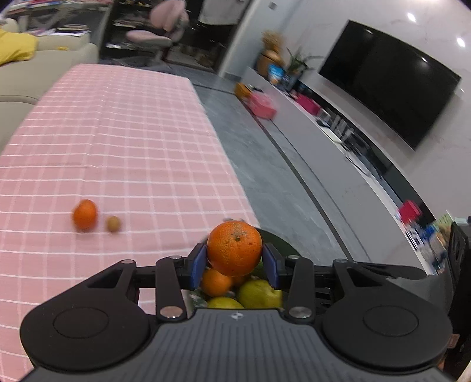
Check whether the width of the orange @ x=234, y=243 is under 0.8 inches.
No.

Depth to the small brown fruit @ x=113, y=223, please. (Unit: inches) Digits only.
11.6

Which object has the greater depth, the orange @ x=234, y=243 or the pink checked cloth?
pink checked cloth

